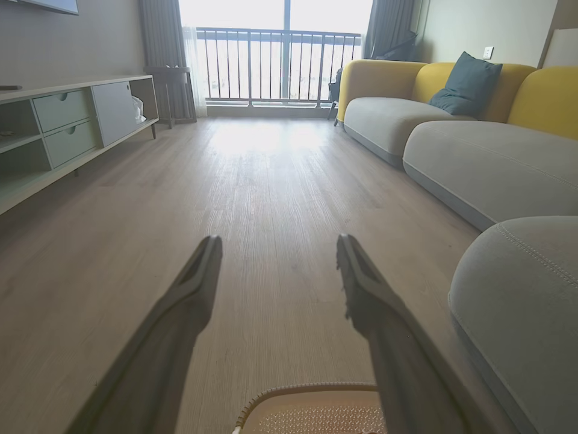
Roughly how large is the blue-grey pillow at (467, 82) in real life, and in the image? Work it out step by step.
Actual size ~ 32.5 cm
Opposite edges: (453, 114), (478, 59)
Apparent size = sqrt((478 - 453)**2 + (114 - 59)**2) = 60 px
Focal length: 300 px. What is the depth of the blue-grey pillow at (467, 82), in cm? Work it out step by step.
Depth = focal length * actual size / apparent size = 300 * 32.5 / 60 = 162.5 cm
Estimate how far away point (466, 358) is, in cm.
67.1
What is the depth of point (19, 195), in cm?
98.0
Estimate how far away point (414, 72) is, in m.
2.31
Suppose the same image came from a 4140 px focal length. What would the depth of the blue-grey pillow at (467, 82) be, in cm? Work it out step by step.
Depth = focal length * actual size / apparent size = 4140 * 32.5 / 60 = 2242.5 cm
